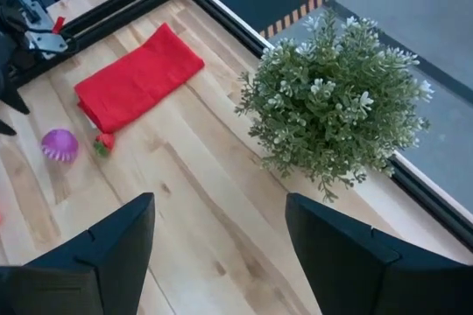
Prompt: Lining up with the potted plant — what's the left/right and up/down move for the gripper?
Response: right by 12.9 cm, up by 0.6 cm

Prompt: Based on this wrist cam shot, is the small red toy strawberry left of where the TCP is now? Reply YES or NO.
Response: YES

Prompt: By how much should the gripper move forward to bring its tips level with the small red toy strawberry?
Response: around 35.1 cm

